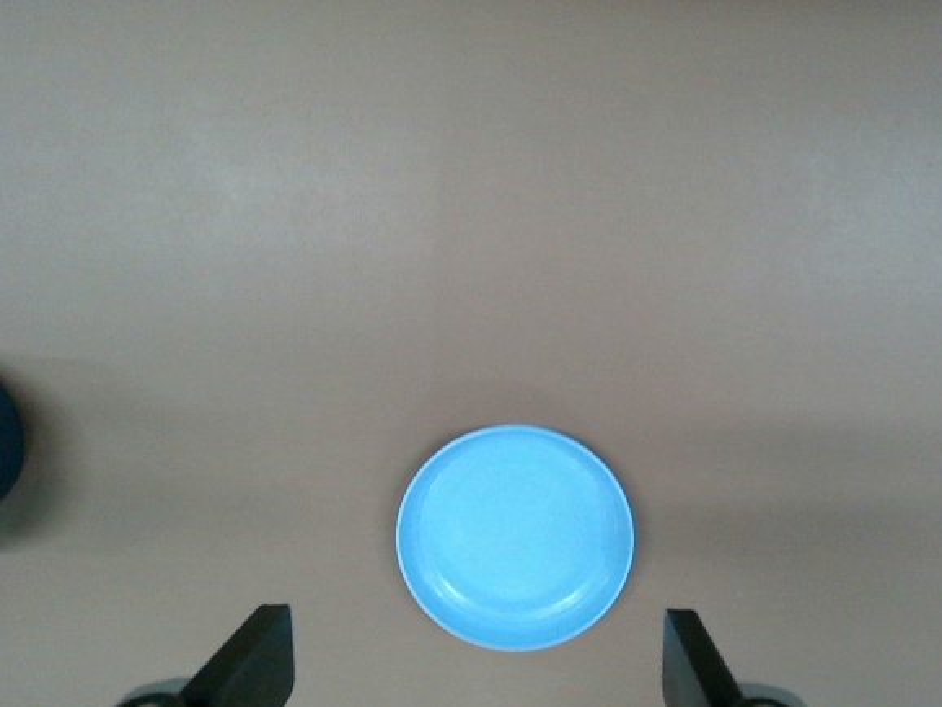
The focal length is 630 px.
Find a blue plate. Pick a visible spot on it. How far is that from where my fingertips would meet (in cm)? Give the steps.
Where the fingertips would meet: at (484, 623), depth ≈ 16.4 cm
Blue plate: at (515, 522), depth ≈ 53.4 cm
Ahead = object depth - fingertip depth = 53.4 - 16.4 = 37.0 cm
Right of the fingertips ≈ 0.2 cm
Down from the fingertips ≈ 4.9 cm
Straight-line distance = √(ahead² + right² + down²) = √(37.0² + 0.2² + 4.9²) = 37.3 cm
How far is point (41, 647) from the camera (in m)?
0.569
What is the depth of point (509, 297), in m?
0.512
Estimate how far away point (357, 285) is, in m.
0.513
